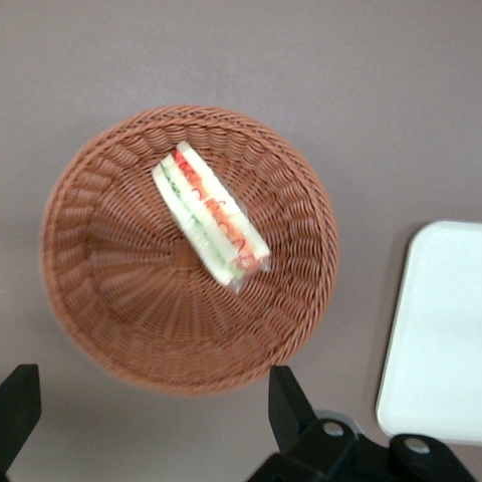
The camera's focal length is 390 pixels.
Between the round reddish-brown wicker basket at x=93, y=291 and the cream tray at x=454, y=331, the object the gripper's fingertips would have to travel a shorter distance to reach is the round reddish-brown wicker basket.
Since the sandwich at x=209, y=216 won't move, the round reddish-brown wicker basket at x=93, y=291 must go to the right in the image to meet it.
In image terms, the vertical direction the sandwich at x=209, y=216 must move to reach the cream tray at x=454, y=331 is down.
